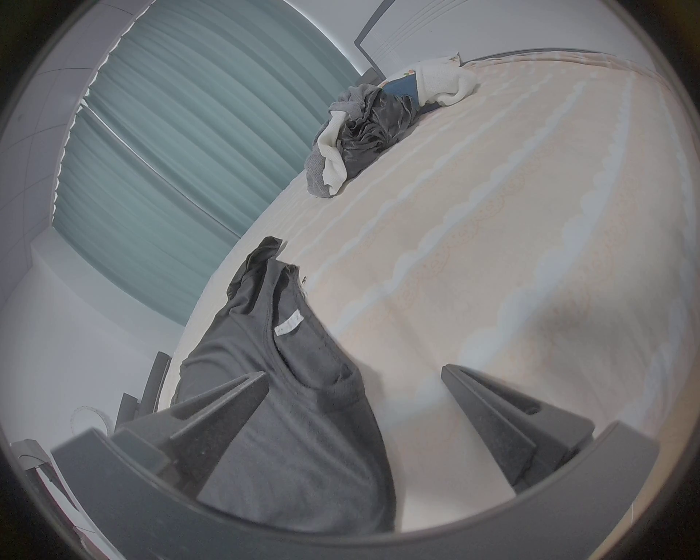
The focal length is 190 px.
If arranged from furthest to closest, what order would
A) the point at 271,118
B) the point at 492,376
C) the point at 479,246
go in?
the point at 271,118 > the point at 479,246 > the point at 492,376

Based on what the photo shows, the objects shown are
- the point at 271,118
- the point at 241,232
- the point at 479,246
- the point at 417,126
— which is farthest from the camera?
the point at 241,232

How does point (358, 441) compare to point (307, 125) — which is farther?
point (307, 125)

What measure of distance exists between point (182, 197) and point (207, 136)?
0.563 meters

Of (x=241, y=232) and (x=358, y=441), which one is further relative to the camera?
(x=241, y=232)

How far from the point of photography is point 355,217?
222mm

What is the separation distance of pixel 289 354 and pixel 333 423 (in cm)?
7.6

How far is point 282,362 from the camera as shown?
148 millimetres

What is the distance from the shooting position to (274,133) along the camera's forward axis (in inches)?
46.07

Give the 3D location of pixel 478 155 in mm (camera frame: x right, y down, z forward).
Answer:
(124, -120, 140)

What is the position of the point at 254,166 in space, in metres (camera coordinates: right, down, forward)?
(-0.763, -0.911, 1.277)

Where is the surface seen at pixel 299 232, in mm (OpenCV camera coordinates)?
(-92, -86, 330)

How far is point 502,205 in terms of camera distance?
0.100 metres

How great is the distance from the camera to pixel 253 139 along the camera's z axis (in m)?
1.148

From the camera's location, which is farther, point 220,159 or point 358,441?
point 220,159

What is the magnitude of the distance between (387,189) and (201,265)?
212.3cm

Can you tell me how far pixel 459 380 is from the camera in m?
0.065

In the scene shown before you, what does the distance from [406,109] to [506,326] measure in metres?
0.400

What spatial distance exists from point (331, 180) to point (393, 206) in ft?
0.551

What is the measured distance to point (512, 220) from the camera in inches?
3.56

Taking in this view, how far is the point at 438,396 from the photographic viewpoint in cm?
7.4

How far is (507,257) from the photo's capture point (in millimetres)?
84

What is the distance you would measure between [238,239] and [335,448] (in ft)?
6.226
